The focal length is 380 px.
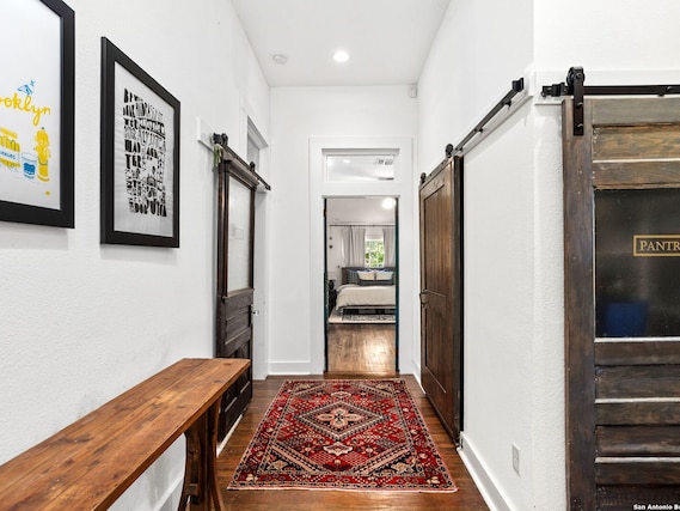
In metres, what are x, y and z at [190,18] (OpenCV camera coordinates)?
(-0.83, -1.32, 2.15)

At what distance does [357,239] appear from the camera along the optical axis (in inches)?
417

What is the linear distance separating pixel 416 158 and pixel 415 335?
1942mm

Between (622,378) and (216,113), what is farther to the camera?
(216,113)

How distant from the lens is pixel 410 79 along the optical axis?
4064 millimetres

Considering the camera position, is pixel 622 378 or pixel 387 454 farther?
pixel 387 454

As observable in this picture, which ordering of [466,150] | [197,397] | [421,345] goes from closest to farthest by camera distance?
[197,397]
[466,150]
[421,345]

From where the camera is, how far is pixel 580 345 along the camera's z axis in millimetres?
1509

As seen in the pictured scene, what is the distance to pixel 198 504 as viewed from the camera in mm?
1637

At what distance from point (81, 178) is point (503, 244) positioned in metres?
1.79

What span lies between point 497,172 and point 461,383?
1.42 meters

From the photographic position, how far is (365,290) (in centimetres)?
767

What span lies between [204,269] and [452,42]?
2.36 m

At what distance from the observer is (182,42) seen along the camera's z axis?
2050mm

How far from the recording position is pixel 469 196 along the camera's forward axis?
2435 millimetres

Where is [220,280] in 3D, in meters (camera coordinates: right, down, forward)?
(-0.78, 0.17, 2.54)

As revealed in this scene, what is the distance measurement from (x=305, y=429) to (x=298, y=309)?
1.56m

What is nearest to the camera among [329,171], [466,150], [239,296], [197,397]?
[197,397]

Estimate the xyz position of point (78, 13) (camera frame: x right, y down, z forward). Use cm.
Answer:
(-86, -79, 128)

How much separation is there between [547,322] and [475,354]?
0.81m

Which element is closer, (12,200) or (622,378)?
(12,200)

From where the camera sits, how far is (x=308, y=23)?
3101mm

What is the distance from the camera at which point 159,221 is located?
1.80 meters
